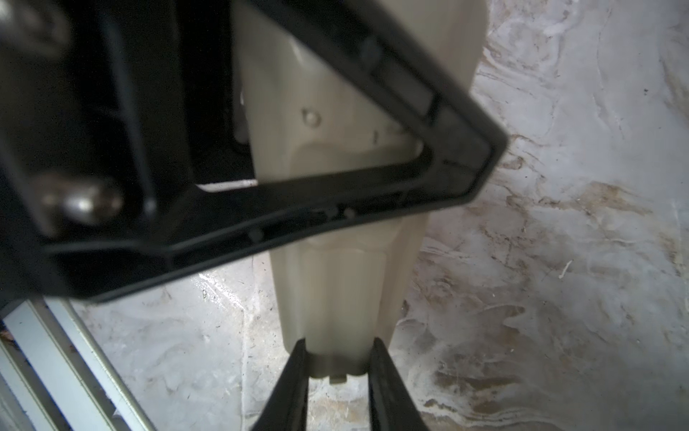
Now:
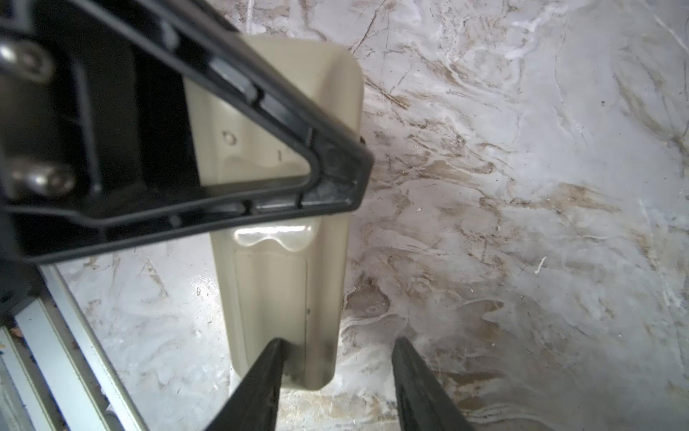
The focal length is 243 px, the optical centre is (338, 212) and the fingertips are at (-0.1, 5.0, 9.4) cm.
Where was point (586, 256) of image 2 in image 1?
[612, 261]
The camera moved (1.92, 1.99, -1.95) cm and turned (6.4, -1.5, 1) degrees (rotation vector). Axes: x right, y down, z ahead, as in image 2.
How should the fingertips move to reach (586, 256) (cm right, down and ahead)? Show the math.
In image 1: (612, 261)
Lens distortion: small
With the camera's turn undone = (612, 261) rotated by (-6.4, 1.5, -1) degrees = (636, 287)
Parallax in x = 636 - 586 = 50 px
Pixels from centre = 636 - 338 = 298 px
Depth = (focal length * move right - pixels from centre * move ahead) / parallax = (243 * 1.92 - 298 * (-1.95)) / 50 = (466.56 - (-581.1)) / 50 = 1047.66 / 50 = 21.0 cm
Right of the camera ≈ 21.5 cm
Down from the camera ≈ 3.6 cm
Offset = (right, down, depth) - fingertips = (21.5, 3.6, 21.0) - (-0.1, 5.0, 9.4) = (21.6, -1.4, 11.6) cm
Between the fingers? no
